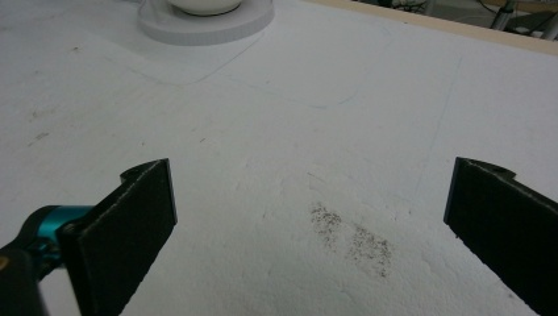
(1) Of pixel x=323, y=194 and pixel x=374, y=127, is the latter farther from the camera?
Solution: yep
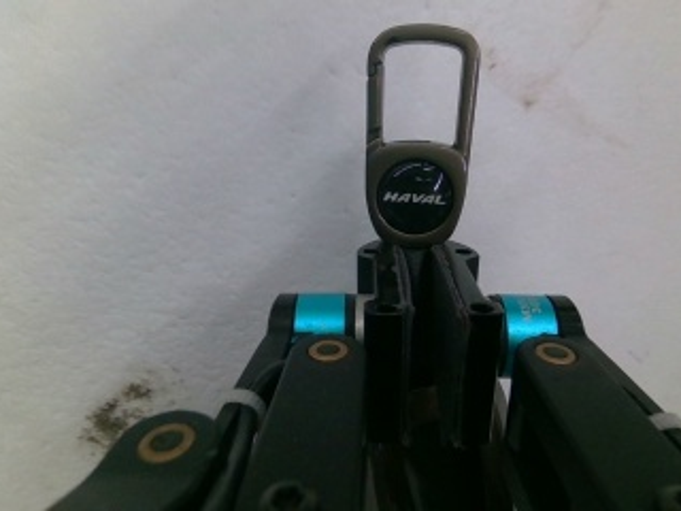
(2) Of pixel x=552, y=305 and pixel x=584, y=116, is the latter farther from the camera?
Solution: yep
